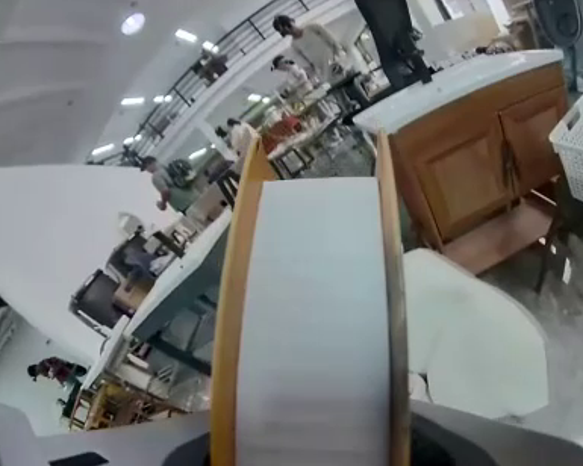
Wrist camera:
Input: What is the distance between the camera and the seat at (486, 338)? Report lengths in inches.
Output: 10.3 in.
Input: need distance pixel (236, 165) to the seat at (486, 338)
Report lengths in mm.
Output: 1523 mm.
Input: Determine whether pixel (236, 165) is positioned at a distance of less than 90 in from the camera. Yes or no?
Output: Yes.
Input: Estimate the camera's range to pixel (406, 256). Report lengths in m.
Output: 0.484 m.
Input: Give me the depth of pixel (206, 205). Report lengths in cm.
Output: 233.1 cm.
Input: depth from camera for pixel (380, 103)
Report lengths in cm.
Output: 81.7 cm.
